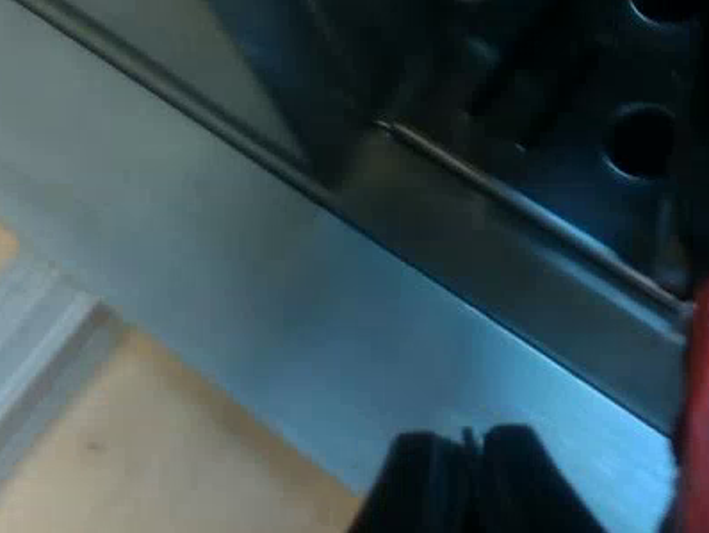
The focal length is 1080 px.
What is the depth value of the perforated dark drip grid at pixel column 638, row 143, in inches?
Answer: 9.7in
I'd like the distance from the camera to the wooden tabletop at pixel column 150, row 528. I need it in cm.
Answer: 30.1cm
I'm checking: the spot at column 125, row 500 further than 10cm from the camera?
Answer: yes
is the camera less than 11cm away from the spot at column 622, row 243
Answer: no
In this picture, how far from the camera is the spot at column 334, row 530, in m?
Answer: 0.291m
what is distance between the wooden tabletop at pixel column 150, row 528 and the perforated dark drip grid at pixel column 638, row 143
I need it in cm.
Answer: 16.7cm
